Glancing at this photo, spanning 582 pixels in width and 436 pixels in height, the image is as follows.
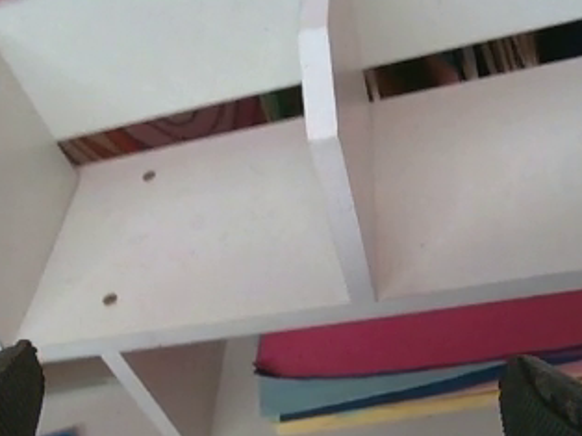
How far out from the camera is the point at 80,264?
0.390 meters

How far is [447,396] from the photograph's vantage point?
0.405 metres

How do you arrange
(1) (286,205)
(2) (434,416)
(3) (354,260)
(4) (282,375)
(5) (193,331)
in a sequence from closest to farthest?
1. (3) (354,260)
2. (5) (193,331)
3. (1) (286,205)
4. (2) (434,416)
5. (4) (282,375)

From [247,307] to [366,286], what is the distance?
0.059 metres

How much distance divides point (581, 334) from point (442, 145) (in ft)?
0.436

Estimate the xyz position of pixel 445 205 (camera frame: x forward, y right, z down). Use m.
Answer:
(0.340, 0.071, -0.005)

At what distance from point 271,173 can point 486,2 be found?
0.135 m

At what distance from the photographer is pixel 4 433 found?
12.6 centimetres

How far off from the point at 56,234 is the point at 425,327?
222 mm

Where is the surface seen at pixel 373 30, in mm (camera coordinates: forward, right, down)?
(376, 41, -93)

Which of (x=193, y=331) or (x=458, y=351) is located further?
(x=458, y=351)

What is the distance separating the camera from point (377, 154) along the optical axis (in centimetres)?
38.0

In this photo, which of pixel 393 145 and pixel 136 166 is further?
pixel 136 166

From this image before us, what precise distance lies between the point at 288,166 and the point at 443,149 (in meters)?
0.083

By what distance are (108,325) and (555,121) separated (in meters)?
0.236

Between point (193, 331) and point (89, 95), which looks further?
point (89, 95)

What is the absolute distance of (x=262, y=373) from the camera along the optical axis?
440 millimetres

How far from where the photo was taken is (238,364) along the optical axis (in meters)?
0.474

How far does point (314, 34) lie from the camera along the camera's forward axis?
0.262 metres

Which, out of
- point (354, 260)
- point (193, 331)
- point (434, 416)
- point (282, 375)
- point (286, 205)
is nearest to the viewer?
point (354, 260)

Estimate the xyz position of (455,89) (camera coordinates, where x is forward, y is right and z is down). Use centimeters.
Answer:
(40.2, 8.8, -6.8)

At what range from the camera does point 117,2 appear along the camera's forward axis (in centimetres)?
37.3

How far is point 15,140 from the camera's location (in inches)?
15.70
